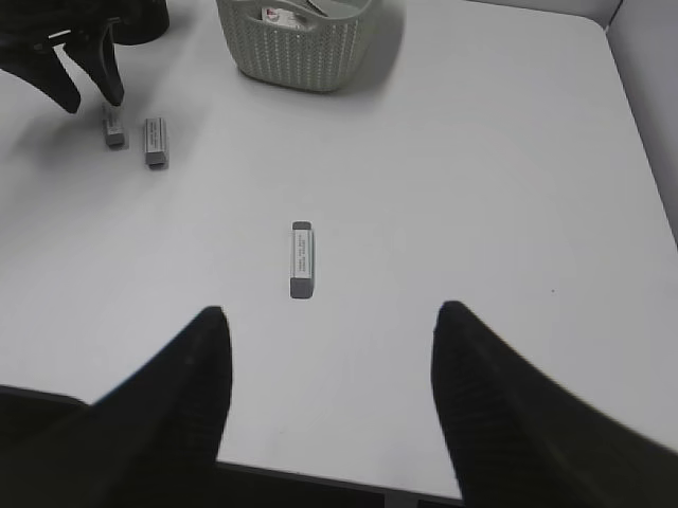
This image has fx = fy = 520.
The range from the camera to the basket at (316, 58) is 485 mm.
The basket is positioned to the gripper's left.
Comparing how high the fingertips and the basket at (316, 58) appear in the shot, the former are lower.
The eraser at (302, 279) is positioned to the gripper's left.
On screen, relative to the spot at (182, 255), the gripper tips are lower.
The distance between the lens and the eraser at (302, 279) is 381 mm.
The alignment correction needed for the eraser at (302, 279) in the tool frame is 21 mm left and 115 mm down.
